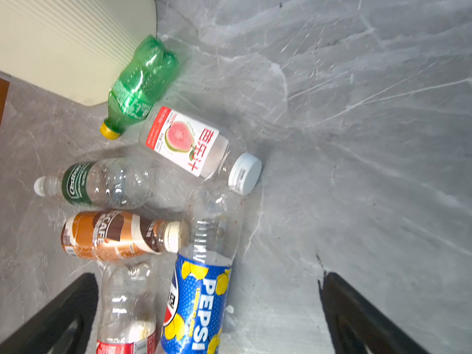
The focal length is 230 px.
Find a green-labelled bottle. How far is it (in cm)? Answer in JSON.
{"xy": [149, 73], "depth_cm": 31.1}
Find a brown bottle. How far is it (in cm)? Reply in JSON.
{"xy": [111, 234], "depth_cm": 27.0}
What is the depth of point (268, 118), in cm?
27.0
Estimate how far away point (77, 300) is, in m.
0.082
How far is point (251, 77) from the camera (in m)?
0.294
